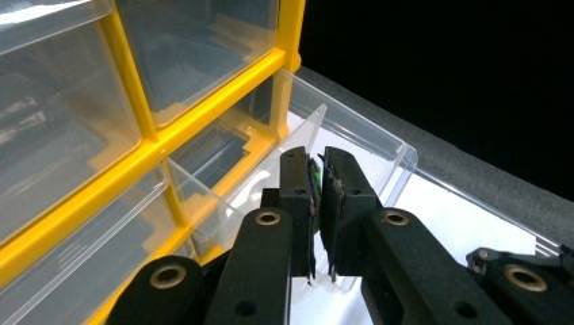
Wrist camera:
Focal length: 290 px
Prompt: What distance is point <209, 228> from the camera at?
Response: 209 mm

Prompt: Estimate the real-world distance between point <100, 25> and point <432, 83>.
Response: 1207 mm

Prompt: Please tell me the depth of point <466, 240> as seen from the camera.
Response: 380 mm

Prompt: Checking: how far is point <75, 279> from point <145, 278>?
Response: 136 mm

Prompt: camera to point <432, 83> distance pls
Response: 1110 mm

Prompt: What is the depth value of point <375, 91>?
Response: 1285 mm

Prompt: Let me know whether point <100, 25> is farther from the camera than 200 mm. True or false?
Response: false

